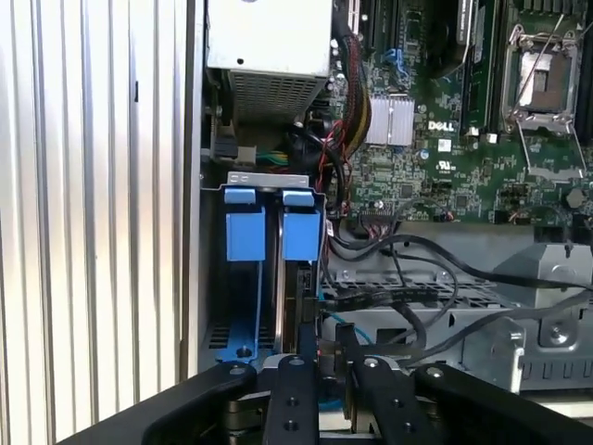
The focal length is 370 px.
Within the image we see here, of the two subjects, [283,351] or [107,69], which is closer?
[283,351]

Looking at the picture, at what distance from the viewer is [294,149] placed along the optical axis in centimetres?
28.1

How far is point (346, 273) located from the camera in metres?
0.357

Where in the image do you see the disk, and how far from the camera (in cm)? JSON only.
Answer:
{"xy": [304, 300], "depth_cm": 21.1}

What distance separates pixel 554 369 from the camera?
29.6 cm

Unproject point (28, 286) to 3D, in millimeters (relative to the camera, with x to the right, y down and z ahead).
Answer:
(-244, 53, 330)

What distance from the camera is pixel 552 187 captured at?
1.213 ft

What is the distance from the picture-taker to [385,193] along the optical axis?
345 mm

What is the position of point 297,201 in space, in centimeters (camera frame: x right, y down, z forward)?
(0.1, -1.4, 19.8)

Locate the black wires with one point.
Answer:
[412,295]

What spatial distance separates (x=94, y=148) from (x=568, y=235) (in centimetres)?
47.5

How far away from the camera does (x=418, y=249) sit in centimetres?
36.9

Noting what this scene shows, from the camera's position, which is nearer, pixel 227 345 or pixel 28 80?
pixel 227 345

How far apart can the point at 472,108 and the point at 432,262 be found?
149 millimetres

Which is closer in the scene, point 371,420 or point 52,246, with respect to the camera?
point 371,420

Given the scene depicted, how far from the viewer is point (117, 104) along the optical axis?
330mm

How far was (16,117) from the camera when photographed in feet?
1.039

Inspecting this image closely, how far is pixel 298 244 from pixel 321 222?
18 mm

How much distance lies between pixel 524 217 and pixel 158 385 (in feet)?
1.309
